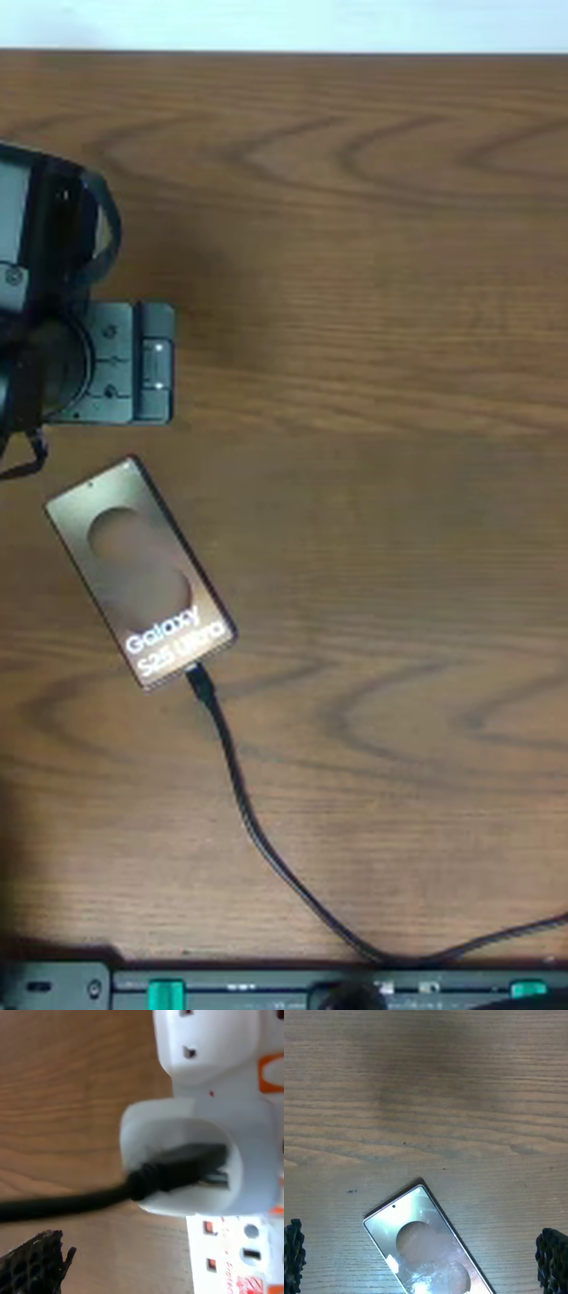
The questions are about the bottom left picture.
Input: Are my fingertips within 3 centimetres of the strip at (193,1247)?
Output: No.
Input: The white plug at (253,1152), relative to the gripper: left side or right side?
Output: Right.
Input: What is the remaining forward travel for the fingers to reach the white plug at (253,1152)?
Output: About 6 millimetres.
